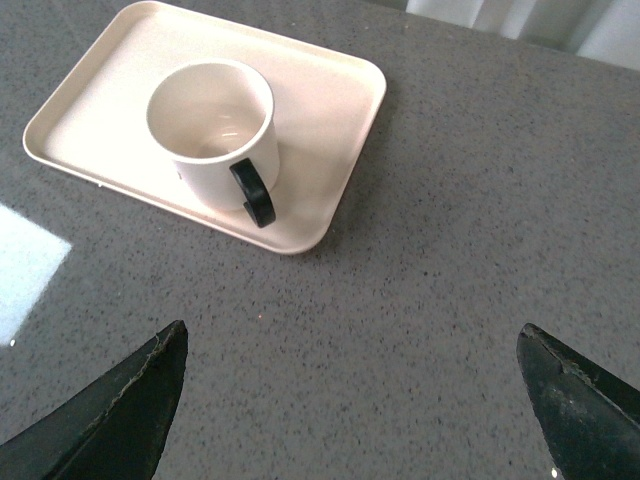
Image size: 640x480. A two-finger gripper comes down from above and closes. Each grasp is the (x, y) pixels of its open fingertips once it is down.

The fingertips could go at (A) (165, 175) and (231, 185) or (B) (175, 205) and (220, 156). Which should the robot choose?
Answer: B

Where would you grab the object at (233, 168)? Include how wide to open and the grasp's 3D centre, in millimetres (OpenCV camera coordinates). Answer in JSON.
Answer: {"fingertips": [[245, 134], [300, 131]], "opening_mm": 43, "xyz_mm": [-36, -86, 307]}

